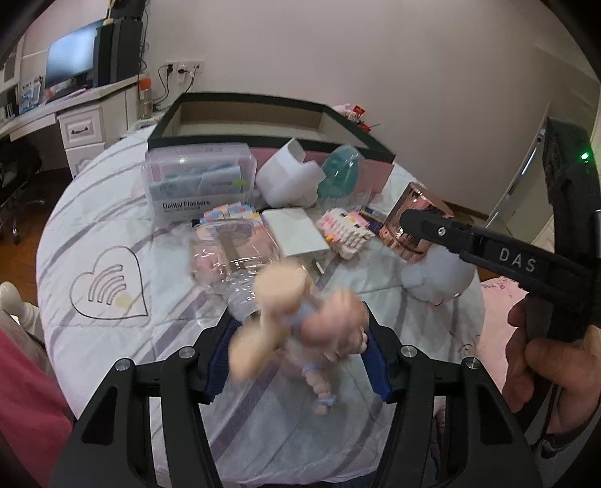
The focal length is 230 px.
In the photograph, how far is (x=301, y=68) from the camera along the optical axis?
108.4 centimetres

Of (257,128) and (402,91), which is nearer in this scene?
(257,128)

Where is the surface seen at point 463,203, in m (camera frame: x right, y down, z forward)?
(1.942, -0.504, 2.120)

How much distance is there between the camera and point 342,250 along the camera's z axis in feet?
0.600

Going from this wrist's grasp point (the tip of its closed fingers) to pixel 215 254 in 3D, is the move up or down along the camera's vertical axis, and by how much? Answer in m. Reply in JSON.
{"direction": "up", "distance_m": 0.030}

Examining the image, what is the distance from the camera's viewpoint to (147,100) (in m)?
0.946

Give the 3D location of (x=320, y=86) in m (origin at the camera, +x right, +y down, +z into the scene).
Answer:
(0.159, -1.006, 1.189)

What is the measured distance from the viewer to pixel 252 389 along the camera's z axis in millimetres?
105

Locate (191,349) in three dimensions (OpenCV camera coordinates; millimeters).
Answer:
(-39, 38, 75)

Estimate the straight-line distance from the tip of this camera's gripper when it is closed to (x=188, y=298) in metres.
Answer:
0.067

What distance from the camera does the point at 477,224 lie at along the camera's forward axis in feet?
7.228

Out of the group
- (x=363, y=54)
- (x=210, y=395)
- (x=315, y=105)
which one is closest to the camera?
(x=210, y=395)

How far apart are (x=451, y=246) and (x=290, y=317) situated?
0.098 meters

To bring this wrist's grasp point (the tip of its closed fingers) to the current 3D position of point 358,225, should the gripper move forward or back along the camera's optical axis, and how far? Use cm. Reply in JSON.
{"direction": "forward", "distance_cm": 6.3}

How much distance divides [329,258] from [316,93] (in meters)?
1.428

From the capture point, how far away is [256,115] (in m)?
0.375

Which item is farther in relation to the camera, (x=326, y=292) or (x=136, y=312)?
(x=326, y=292)

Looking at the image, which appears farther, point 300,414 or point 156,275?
point 156,275

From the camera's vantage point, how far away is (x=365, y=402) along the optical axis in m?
0.110

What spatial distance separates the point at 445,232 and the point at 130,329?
0.645 feet

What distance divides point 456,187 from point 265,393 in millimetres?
2585

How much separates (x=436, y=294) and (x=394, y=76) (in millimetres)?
1649

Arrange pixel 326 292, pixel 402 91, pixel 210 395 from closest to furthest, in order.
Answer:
pixel 210 395
pixel 326 292
pixel 402 91

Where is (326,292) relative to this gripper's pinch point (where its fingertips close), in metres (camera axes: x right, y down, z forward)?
(0.022, -0.003, 0.032)

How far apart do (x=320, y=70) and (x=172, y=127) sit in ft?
4.222

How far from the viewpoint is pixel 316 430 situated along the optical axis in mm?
95

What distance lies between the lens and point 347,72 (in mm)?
1124
